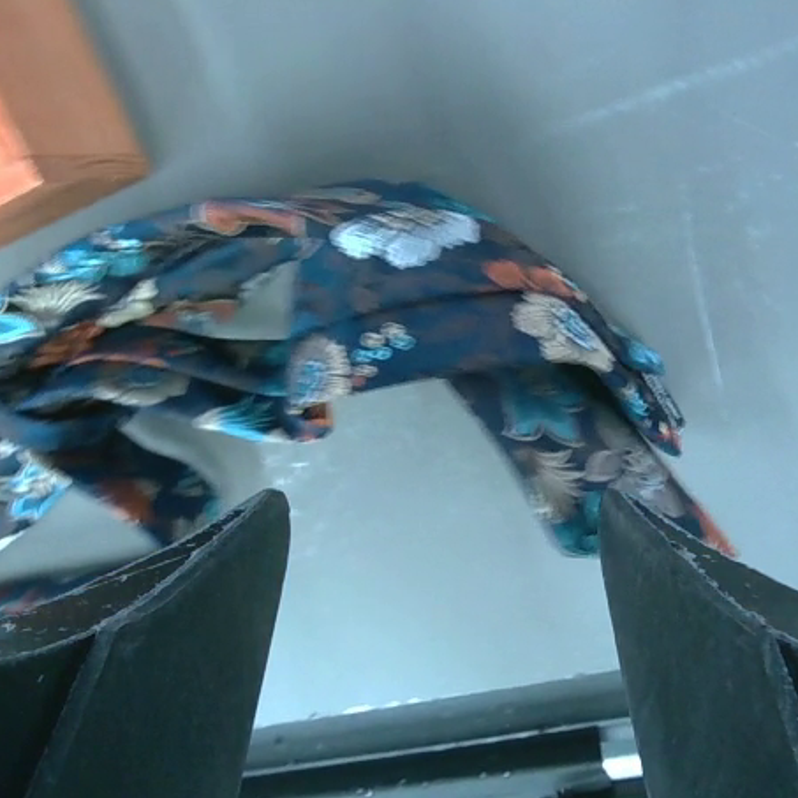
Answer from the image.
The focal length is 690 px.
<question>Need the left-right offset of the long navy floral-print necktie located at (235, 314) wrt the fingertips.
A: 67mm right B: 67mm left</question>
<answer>B</answer>
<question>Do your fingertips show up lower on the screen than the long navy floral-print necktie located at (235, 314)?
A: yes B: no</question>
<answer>A</answer>
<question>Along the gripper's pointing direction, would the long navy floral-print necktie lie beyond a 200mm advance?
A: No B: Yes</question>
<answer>A</answer>
